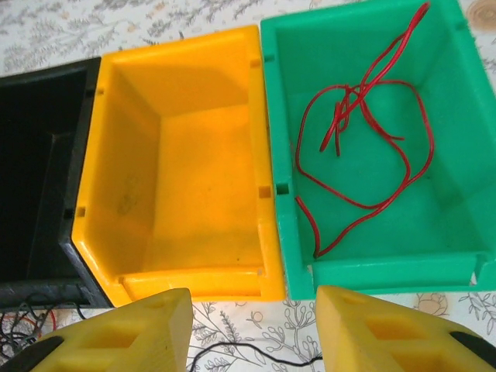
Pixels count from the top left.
Is the green bin seen at x=372, y=271 within 5 cm of the gripper's line of approach? Answer yes or no.
no

If we only count the gripper's forward direction, how far is the green bin seen at x=372, y=271 from the fingertips, in cm? A rough figure will do. Tell me briefly.
Around 7 cm forward.

